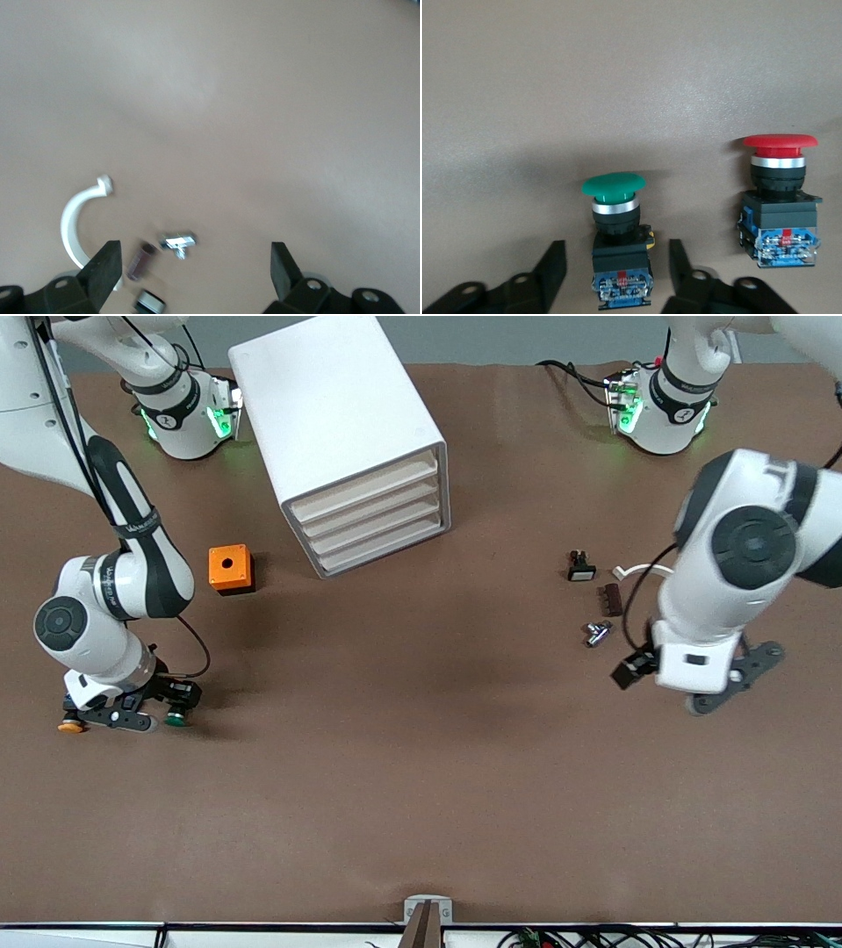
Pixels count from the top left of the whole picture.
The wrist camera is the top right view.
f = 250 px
Q1. Do you need to move left to be aligned with the red-capped button seen at [780, 197]?
a) Yes
b) No
A1. b

Q2. Quick sanity check: is the green-capped button seen at [615, 215] closer than 2 cm to the end effector tips?
a) Yes
b) No
A2. b

Q3. Where is the red-capped button seen at [780, 197] vertically relative to where my hand is pointing, in the wrist camera image?
a) up: 3.9 cm
b) down: 3.9 cm
A3. a

